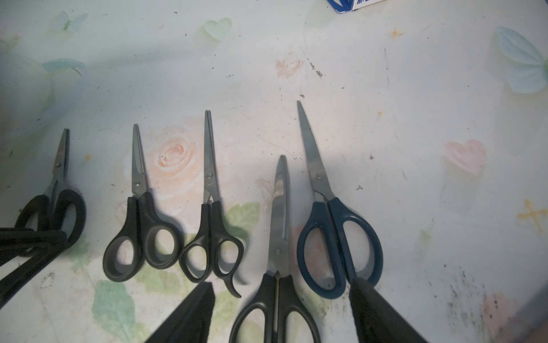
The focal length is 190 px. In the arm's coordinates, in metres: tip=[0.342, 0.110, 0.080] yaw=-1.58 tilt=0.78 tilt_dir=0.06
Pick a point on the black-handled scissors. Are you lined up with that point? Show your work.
Black-handled scissors: at (143, 224)
Going straight down, the gripper lands at: (281, 268)
Error right in the image ≈ -0.122 m
Error up in the image ≈ 0.031 m
Image right, in the arm's axes = (cos(yaw), sin(yaw)) = (cos(-1.58), sin(-1.58)) = (-0.009, -1.000)
Image up, in the arm's axes = (-sin(yaw), cos(yaw)) = (1.000, -0.009)
Move = error right * image right + error up * image up = -0.122 * (-0.009, -1.000) + 0.031 * (1.000, -0.009) = (0.032, 0.122) m
Goal = tip + move = (0.342, 0.110) + (0.032, 0.122) = (0.374, 0.232) m
Distance to move = sqrt(0.032^2 + 0.122^2) = 0.126 m
Lined up (within 0.02 m)? 0.126 >= 0.02, so no
